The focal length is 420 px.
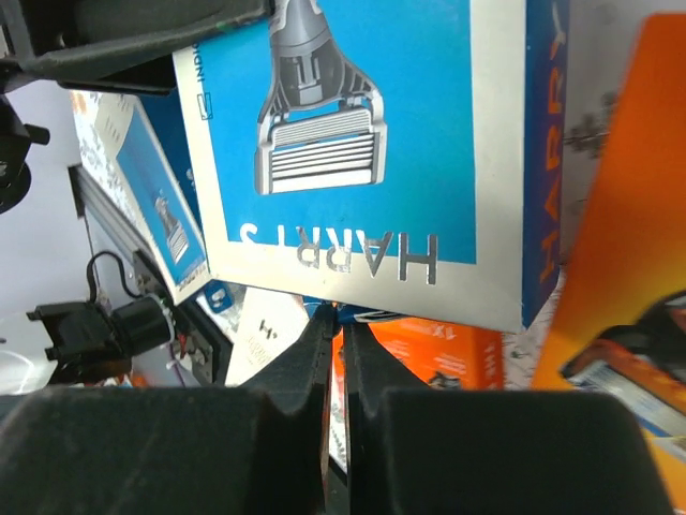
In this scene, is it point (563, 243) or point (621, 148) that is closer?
point (621, 148)

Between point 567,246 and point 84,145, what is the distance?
0.619m

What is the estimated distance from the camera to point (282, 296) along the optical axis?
0.258m

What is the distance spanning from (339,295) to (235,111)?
66 mm

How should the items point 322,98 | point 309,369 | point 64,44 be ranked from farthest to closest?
point 64,44
point 322,98
point 309,369

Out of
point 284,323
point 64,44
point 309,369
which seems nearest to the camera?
point 309,369

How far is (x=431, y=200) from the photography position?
0.100 metres

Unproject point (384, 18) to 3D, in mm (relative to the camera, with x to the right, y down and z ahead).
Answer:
(9, -56, 96)

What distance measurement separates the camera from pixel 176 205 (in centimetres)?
33.0

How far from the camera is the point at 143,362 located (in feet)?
2.378

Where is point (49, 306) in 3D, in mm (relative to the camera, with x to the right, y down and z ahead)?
(-307, 46, 435)

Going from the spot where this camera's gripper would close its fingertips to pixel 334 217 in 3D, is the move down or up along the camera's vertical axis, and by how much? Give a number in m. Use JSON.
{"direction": "up", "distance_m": 0.032}

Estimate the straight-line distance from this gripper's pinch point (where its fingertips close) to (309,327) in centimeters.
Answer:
2.9

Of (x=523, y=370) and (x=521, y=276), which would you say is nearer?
(x=521, y=276)

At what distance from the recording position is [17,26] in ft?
0.440

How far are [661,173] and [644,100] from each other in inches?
0.80

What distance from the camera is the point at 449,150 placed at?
9.4 cm

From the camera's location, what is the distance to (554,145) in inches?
3.94

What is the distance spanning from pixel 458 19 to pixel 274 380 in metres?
0.082

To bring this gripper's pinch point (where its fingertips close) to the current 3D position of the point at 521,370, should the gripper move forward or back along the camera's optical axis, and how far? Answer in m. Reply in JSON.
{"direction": "forward", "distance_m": 0.045}

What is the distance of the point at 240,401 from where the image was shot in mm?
34

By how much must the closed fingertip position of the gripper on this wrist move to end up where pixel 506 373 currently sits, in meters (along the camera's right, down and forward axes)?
(0.079, 0.034, 0.051)

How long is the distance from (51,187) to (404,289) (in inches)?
27.89

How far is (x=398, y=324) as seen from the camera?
8.06 inches

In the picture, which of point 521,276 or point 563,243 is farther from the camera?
point 563,243

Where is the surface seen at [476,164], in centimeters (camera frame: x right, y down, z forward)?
(2.9, -2.1, 9.2)

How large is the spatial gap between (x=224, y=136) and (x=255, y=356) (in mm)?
204
